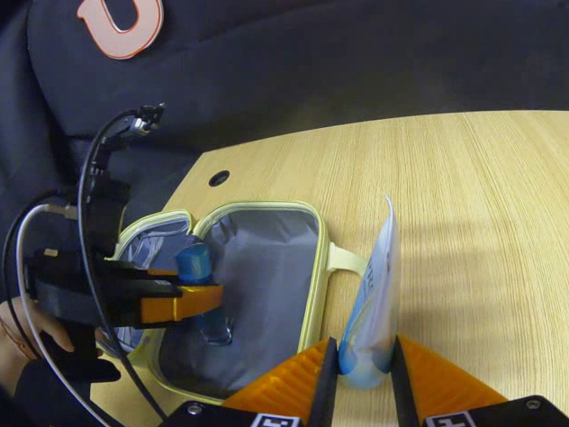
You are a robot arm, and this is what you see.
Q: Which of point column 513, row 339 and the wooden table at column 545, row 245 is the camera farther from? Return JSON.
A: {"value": "wooden table at column 545, row 245"}
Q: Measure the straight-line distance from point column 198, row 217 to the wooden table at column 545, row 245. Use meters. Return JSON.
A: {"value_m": 0.612}
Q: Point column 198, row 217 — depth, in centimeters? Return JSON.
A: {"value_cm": 60.1}
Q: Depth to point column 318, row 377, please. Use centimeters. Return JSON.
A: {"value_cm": 10.3}
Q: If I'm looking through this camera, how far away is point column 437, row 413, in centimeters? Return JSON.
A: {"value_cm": 6.1}
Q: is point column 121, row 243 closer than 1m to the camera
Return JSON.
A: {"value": true}
